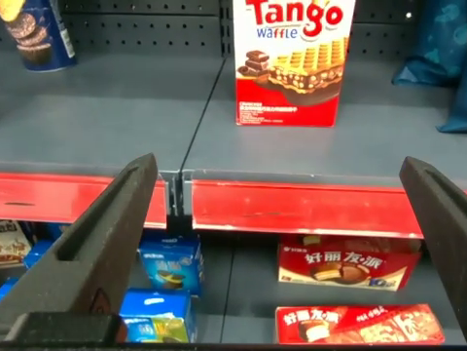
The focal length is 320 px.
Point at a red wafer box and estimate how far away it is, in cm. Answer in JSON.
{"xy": [319, 325], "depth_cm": 49.4}
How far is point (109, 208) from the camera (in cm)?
9.5
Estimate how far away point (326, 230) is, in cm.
27.7
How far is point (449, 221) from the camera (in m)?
0.094
